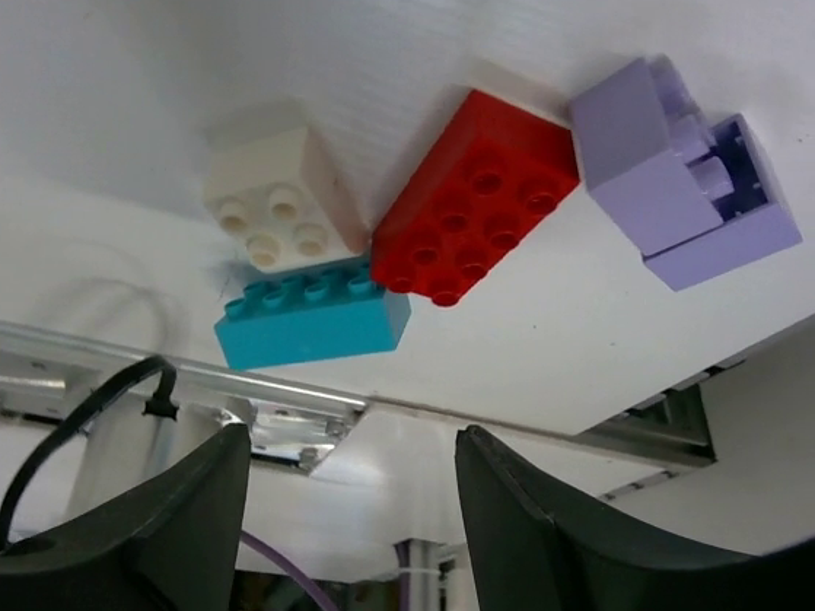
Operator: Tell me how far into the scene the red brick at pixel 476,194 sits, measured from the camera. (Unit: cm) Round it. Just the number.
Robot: 14
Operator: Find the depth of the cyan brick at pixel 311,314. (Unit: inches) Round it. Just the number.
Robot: 7
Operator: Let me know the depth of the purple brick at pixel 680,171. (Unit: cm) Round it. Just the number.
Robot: 12
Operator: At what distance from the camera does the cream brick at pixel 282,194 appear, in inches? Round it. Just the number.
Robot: 6
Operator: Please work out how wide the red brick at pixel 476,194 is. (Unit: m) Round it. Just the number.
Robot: 0.04
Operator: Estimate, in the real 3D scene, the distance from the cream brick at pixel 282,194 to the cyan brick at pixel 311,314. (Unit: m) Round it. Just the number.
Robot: 0.05
